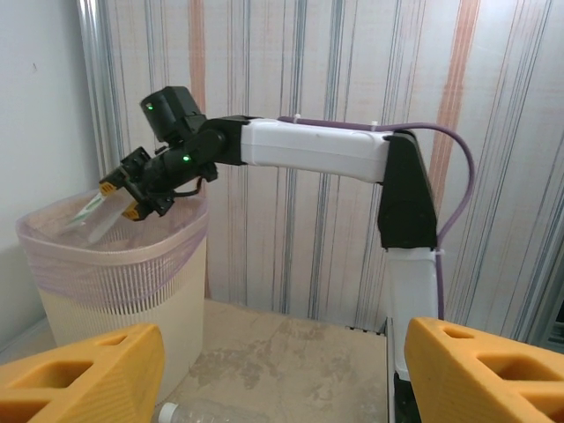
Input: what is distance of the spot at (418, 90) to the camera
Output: 65.1cm
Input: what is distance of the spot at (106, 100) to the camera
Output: 82.1cm
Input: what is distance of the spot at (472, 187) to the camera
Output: 67.0cm
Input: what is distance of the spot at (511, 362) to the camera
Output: 7.0cm
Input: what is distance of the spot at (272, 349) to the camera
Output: 69.9cm
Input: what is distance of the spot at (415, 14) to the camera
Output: 61.6cm
